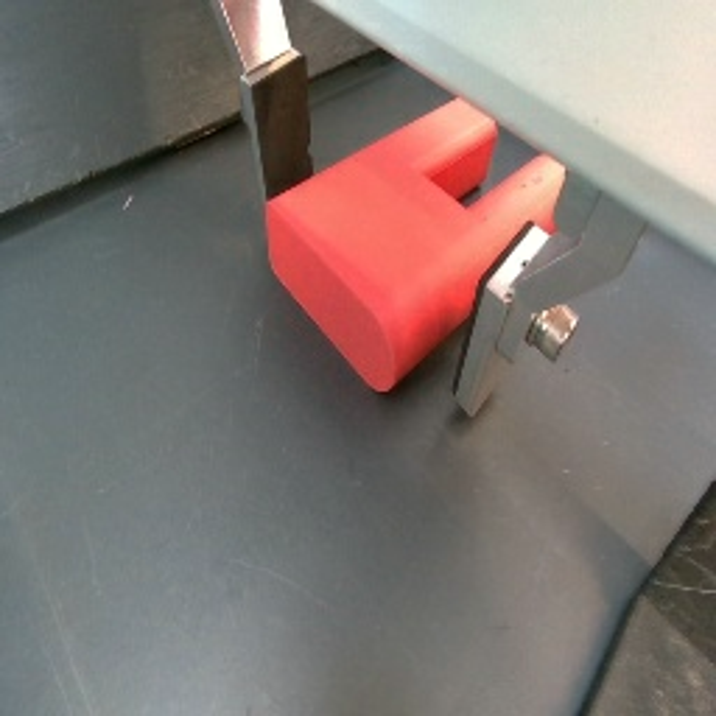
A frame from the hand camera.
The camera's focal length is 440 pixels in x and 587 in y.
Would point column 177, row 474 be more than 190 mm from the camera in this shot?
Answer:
Nope
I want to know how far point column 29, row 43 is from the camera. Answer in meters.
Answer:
0.16 m
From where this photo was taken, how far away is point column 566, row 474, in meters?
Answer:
0.12 m
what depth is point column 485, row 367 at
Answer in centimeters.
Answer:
13 cm
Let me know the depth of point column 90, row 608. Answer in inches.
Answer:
4 in
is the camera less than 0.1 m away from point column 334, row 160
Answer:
Nope
